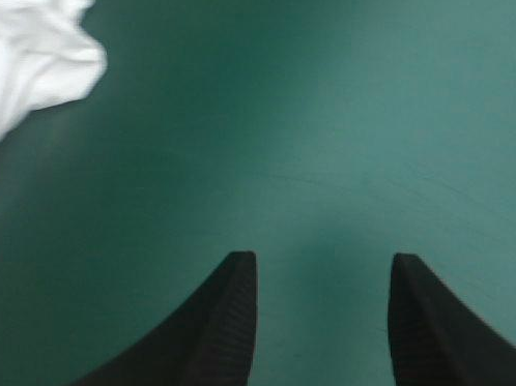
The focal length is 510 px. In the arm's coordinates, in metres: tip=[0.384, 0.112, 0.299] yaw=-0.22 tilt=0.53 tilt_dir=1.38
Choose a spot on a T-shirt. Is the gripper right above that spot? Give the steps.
T-shirt: at (28, 46)
Where the gripper would land: (321, 260)
Gap right in the picture ≈ -0.201 m
Gap up in the picture ≈ 0.139 m
Picture right, in the arm's axes = (cos(yaw), sin(yaw)) = (cos(-0.22), sin(-0.22)) = (0.976, -0.218)
Picture up, in the arm's axes = (-sin(yaw), cos(yaw)) = (0.218, 0.976)
Move = gap right × picture right + gap up × picture up = -0.201 × (0.976, -0.218) + 0.139 × (0.218, 0.976) = (-0.166, 0.179) m
Target = tip + move = (0.384, 0.112) + (-0.166, 0.179) = (0.218, 0.291) m
Distance to move = √((-0.166)² + 0.179²) = 0.244 m
Lined up (within 0.02 m)? 0.244 ≥ 0.02, so no
